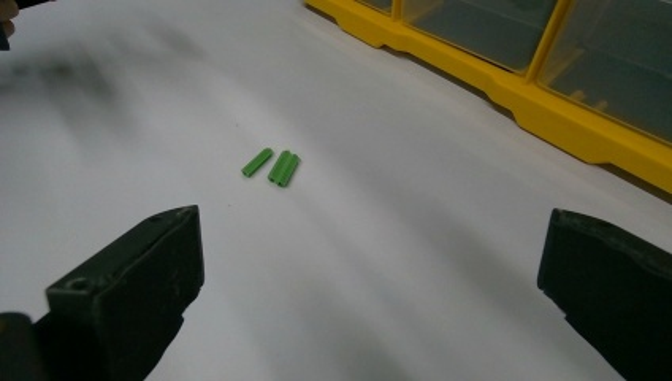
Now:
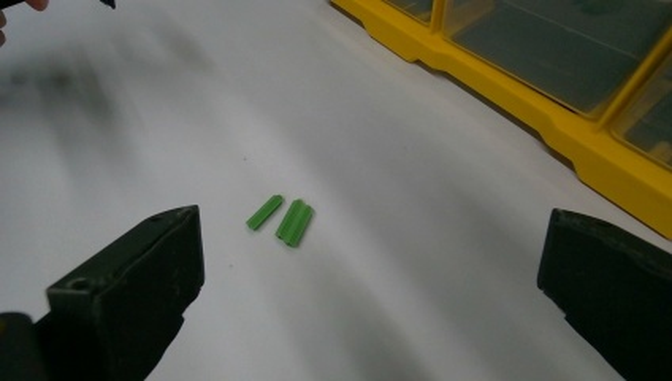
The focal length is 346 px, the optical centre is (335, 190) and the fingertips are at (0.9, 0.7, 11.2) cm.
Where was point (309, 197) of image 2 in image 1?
[295, 149]
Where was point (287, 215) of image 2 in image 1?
[277, 163]
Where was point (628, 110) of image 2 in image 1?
[547, 64]
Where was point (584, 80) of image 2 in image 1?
[512, 43]
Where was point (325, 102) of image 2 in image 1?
[306, 79]
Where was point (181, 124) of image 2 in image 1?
[179, 100]
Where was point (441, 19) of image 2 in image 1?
[400, 10]
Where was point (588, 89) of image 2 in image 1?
[517, 52]
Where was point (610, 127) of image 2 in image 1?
[536, 79]
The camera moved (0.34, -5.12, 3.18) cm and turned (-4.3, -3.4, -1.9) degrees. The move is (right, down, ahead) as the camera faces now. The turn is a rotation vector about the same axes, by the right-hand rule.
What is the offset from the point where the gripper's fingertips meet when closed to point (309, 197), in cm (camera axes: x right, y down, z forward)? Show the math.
Match in image 1: (295, 149)
Lens distortion: small
Without the rotation = (295, 149) rotated by (4.3, 3.4, 1.9) degrees = (317, 122)
Parallax in y = 122 - 197 = -75 px
Pixels from centre = 122 - 190 = -68 px
Depth = (focal length * move down - pixels from centre * move ahead) / parallax = (346 * (-5.12) - (-68) * 3.18) / (-75) = (-1771.52 - (-216.24)) / (-75) = -1555.28 / (-75) = 20.7 cm
Right of the camera = (x - centre x) * depth / focal length = (309 - 335) * 20.7 / 346 = -1.6 cm
Down from the camera = (y - centre y) * depth / focal length = (197 - 190) * 20.7 / 346 = 0.4 cm
From the fingertips = (right, down, depth) - fingertips = (-1.6, 0.4, 20.7) - (0.9, 0.7, 11.2) = (-2.5, -0.3, 9.5) cm
Between the fingers? no
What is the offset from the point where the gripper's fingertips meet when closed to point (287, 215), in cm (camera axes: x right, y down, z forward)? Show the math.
Match in image 1: (277, 163)
Lens distortion: small
Without the rotation = (277, 163) rotated by (4.3, 3.4, 1.9) degrees = (299, 135)
Parallax in y = 135 - 215 = -80 px
Pixels from centre = 135 - 190 = -55 px
Depth = (focal length * move down - pixels from centre * move ahead) / parallax = (346 * (-5.12) - (-55) * 3.18) / (-80) = (-1771.52 - (-174.9)) / (-80) = -1596.62 / (-80) = 20.0 cm
Right of the camera = (x - centre x) * depth / focal length = (287 - 335) * 20.0 / 346 = -2.8 cm
Down from the camera = (y - centre y) * depth / focal length = (215 - 190) * 20.0 / 346 = 1.4 cm
From the fingertips = (right, down, depth) - fingertips = (-2.8, 1.4, 20.0) - (0.9, 0.7, 11.2) = (-3.7, 0.7, 8.8) cm
Between the fingers? no
